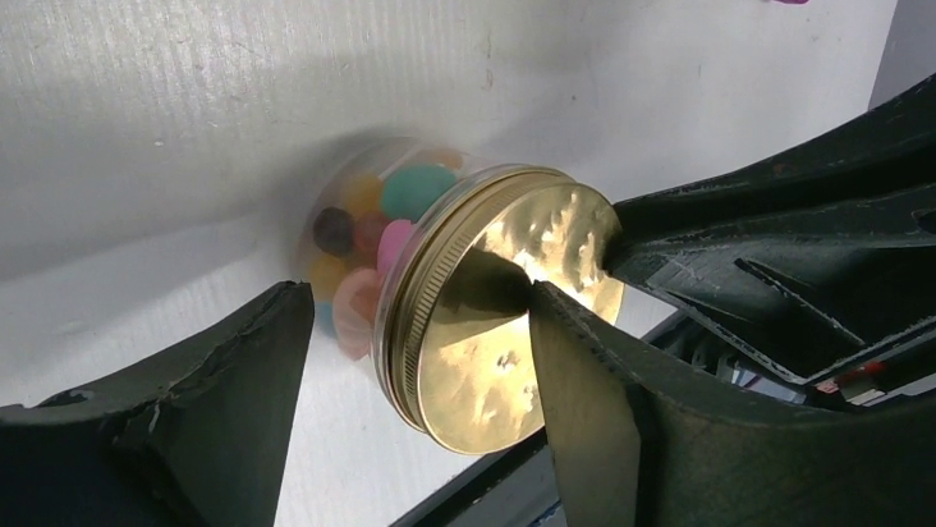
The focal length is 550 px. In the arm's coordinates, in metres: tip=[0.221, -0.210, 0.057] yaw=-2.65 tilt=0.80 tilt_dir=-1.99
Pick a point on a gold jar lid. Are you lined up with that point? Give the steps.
Gold jar lid: at (528, 229)
Where the gripper would land, going straight down: (423, 295)
Gap right in the picture ≈ 0.016 m
Gap up in the picture ≈ 0.022 m
Picture right, in the arm's axes = (cos(yaw), sin(yaw)) = (cos(-2.65), sin(-2.65)) = (-0.882, -0.472)
Picture up, in the arm's axes = (-sin(yaw), cos(yaw)) = (0.472, -0.882)
Move = gap right * picture right + gap up * picture up = 0.016 * (-0.882, -0.472) + 0.022 * (0.472, -0.882) = (-0.004, -0.027) m
Goal = tip + move = (0.221, -0.210) + (-0.004, -0.027) = (0.217, -0.237) m
Distance to move = sqrt((-0.004)^2 + (-0.027)^2) = 0.027 m
Lined up (within 0.02 m)? 0.027 >= 0.02, so no
